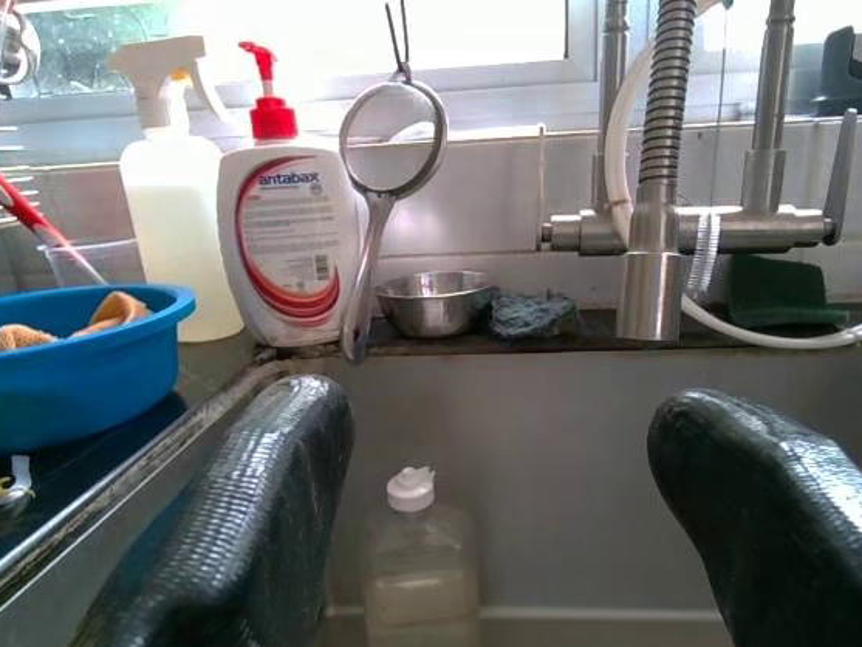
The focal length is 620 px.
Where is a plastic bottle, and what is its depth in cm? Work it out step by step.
Pixel: (420, 557)
Endpoints: (363, 589), (478, 582)
Size in the image = √((478 - 363)² + (589 - 582)²) = 115 px
Physical size ≈ 7.6 cm
Distance from the camera = focal length · physical size / size in the image = 620 · 7.6 / 115 = 41.0 cm
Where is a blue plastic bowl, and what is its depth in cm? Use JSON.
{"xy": [65, 390], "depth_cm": 27.2}
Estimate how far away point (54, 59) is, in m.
0.52
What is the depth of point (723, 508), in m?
0.08
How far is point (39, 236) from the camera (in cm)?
41.9
